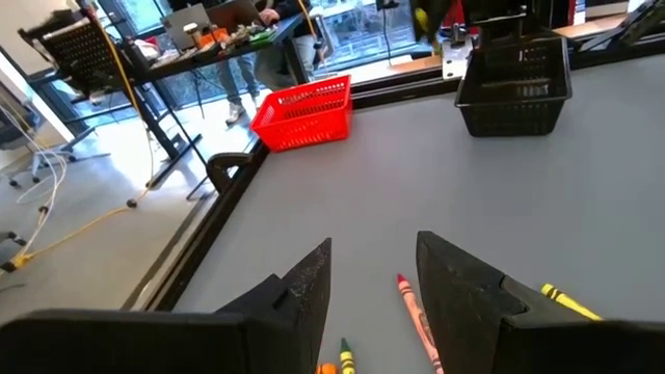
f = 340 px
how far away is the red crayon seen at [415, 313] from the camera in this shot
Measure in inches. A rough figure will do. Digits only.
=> 10
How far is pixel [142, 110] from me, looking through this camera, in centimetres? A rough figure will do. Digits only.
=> 238
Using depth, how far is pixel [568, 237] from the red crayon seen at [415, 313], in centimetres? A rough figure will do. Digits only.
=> 14
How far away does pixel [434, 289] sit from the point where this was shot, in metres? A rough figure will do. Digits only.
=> 0.09
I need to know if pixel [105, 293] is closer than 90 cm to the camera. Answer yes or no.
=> no
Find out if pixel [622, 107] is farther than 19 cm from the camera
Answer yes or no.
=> yes
